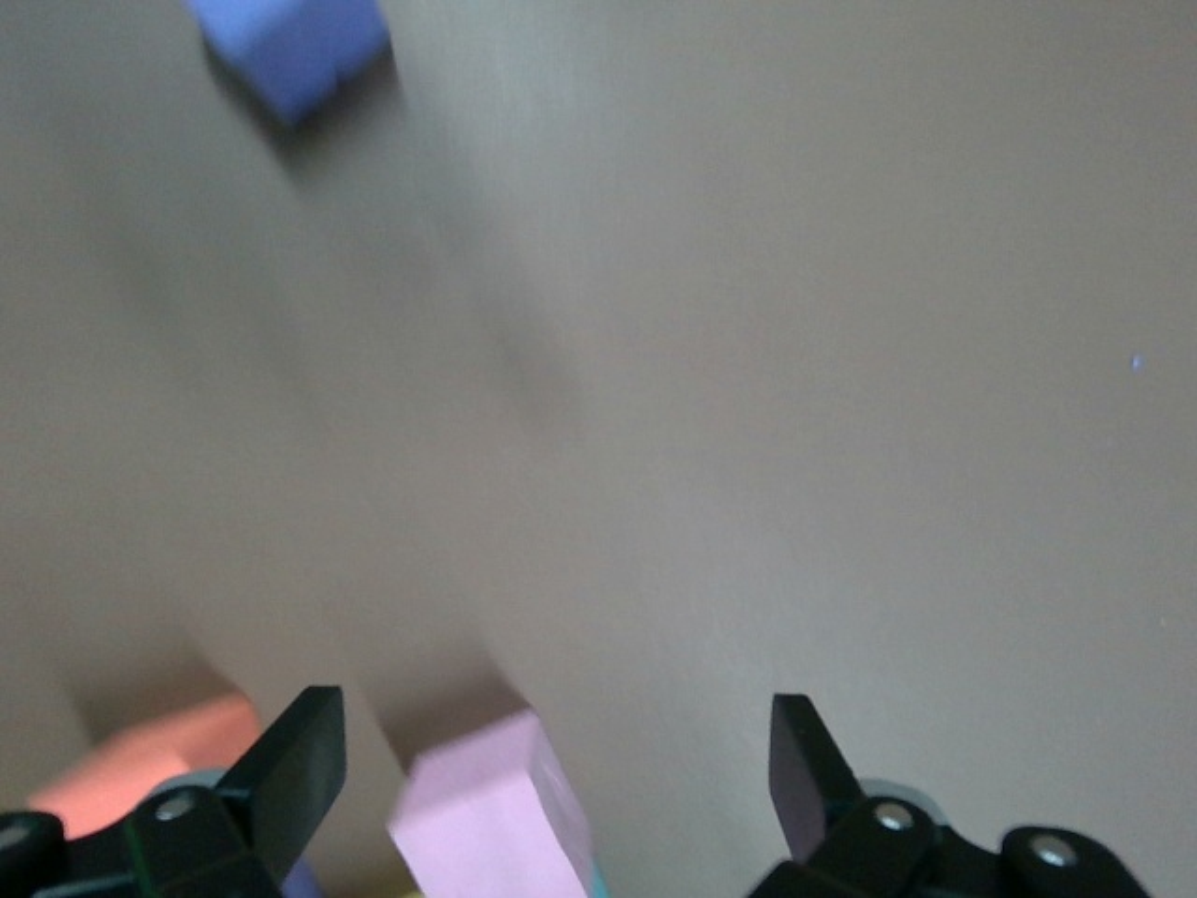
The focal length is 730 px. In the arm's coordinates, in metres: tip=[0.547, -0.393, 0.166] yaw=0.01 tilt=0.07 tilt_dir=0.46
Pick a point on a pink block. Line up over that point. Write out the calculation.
Pink block: pixel (489, 824)
Spot straight below the gripper: (558, 572)
Error right in the image ≈ -0.029 m
Error up in the image ≈ -0.085 m
Image right, in the arm's axes = (cos(yaw), sin(yaw)) = (cos(0.01), sin(0.01)) = (1.000, 0.010)
Image up, in the arm's axes = (-sin(yaw), cos(yaw)) = (-0.010, 1.000)
Move = error right × image right + error up × image up = -0.029 × (1.000, 0.010) + (-0.085) × (-0.010, 1.000) = (-0.028, -0.085) m
New position = tip + move = (0.547, -0.393) + (-0.028, -0.085) = (0.519, -0.478) m
Length of the move = √((-0.028)² + (-0.085)²) = 0.089 m
Lined up already (within 0.02 m)? 0.089 ≥ 0.02, so no
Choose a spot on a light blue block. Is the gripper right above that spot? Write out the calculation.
Light blue block: pixel (292, 47)
Spot straight below the gripper: (558, 572)
Error right in the image ≈ -0.096 m
Error up in the image ≈ 0.216 m
Image right, in the arm's axes = (cos(yaw), sin(yaw)) = (cos(0.01), sin(0.01)) = (1.000, 0.010)
Image up, in the arm's axes = (-sin(yaw), cos(yaw)) = (-0.010, 1.000)
Move = error right × image right + error up × image up = -0.096 × (1.000, 0.010) + 0.216 × (-0.010, 1.000) = (-0.098, 0.215) m
New position = tip + move = (0.547, -0.393) + (-0.098, 0.215) = (0.449, -0.178) m
Length of the move = √((-0.098)² + 0.215²) = 0.236 m
Lined up (within 0.02 m)? 0.236 ≥ 0.02, so no
